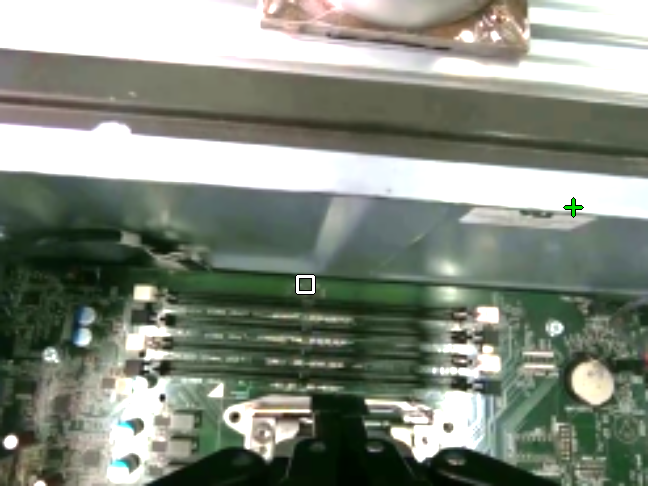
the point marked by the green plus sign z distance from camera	7.3 cm.
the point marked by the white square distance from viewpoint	21.5 cm.
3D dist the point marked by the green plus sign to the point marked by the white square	15.2 cm.
